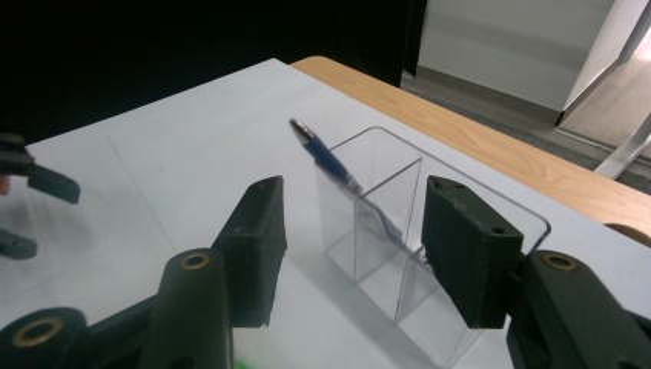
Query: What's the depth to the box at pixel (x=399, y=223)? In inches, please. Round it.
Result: around 10 in
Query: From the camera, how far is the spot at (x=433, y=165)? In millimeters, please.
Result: around 216 mm
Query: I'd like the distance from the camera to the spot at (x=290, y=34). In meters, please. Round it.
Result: around 1.26 m
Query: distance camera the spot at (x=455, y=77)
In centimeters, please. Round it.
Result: around 173 cm
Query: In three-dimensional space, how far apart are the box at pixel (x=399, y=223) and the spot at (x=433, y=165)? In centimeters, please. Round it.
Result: around 6 cm
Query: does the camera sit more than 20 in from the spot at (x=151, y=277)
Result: nope
